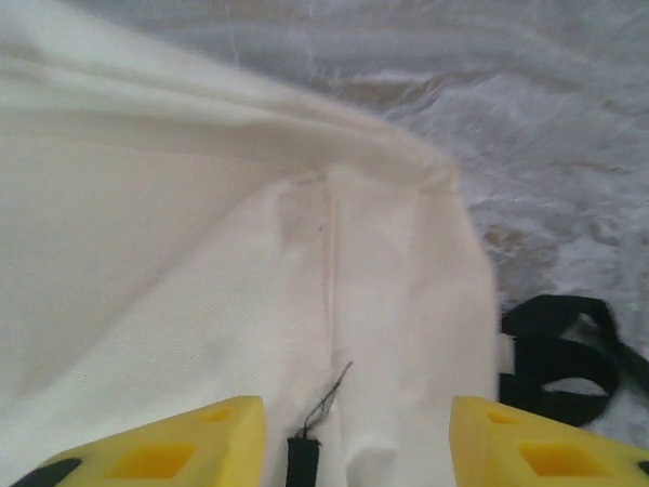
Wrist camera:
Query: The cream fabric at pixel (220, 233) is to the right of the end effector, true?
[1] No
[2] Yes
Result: 1
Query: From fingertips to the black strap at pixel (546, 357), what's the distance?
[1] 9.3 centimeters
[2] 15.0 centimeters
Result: 2
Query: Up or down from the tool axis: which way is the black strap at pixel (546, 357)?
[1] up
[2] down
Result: 2
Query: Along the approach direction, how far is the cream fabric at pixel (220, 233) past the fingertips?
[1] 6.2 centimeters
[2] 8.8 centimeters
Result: 2
